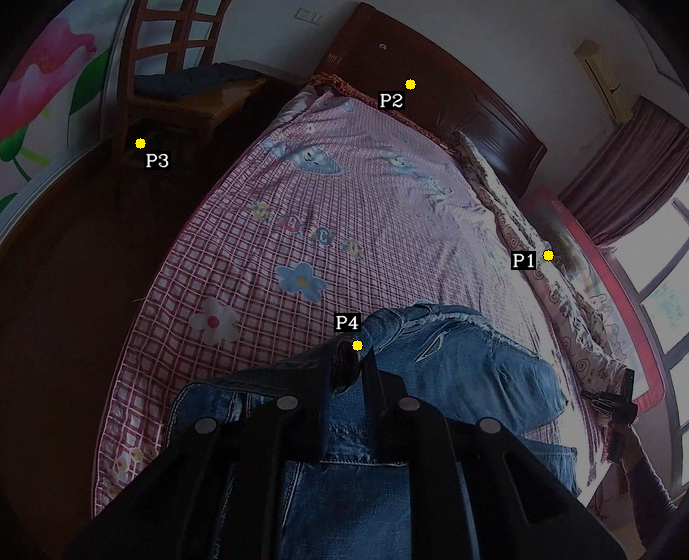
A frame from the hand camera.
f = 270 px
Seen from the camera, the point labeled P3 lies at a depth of sixty-six centimetres.
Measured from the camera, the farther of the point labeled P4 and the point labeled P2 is the point labeled P2.
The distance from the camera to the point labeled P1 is one hundred fifteen centimetres.
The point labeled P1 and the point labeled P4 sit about one hundred fifty-four centimetres from each other.
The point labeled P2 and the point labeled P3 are one hundred forty-two centimetres apart.
